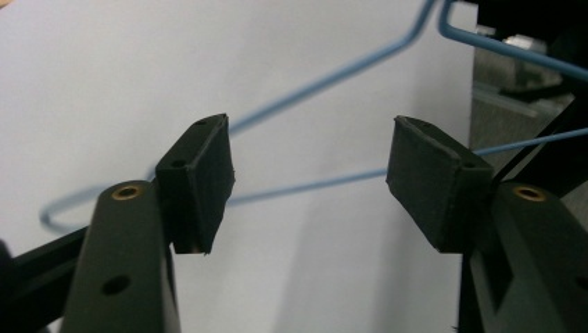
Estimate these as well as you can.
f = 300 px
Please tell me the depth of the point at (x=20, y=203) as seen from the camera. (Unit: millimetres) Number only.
221
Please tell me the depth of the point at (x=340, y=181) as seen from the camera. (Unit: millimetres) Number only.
256
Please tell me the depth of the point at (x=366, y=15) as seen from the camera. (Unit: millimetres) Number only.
375
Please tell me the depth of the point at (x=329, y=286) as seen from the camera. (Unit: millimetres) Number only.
213
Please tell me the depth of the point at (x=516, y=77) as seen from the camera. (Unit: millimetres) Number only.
1326
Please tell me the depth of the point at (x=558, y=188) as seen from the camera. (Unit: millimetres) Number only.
389
